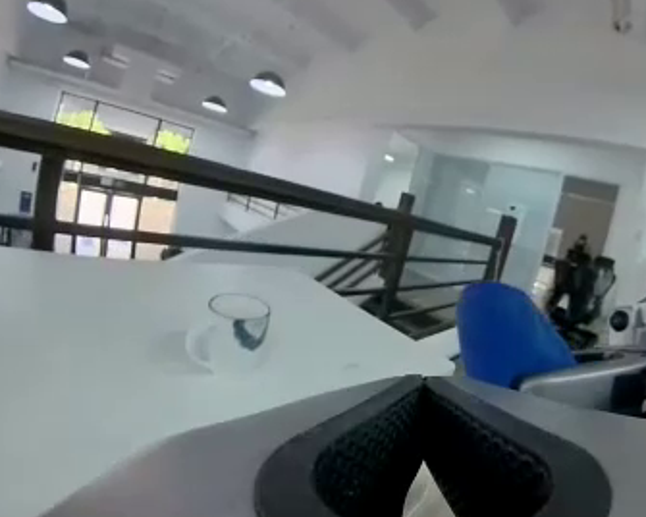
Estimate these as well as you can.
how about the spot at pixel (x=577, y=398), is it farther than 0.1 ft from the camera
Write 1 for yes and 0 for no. 1
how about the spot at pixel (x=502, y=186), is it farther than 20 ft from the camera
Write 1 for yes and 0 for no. 0
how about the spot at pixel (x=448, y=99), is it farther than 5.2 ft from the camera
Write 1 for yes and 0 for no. 1
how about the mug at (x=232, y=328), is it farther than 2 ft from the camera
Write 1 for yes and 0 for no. 0
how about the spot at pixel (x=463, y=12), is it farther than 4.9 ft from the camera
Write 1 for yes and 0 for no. 1
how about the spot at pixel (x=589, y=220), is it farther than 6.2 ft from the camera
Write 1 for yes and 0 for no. 1
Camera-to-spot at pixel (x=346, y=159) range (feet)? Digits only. 15.6
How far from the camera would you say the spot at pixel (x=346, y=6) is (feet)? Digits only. 11.5
